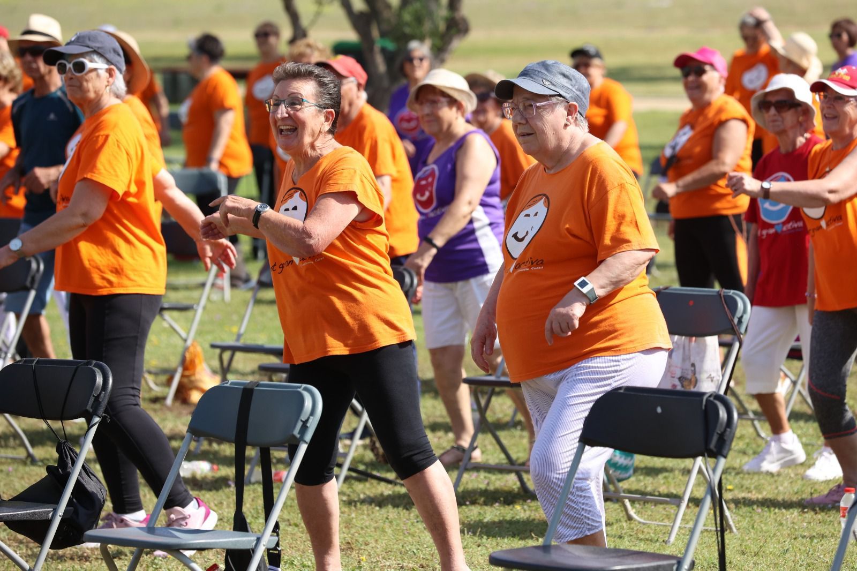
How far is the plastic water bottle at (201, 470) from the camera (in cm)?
1206.2
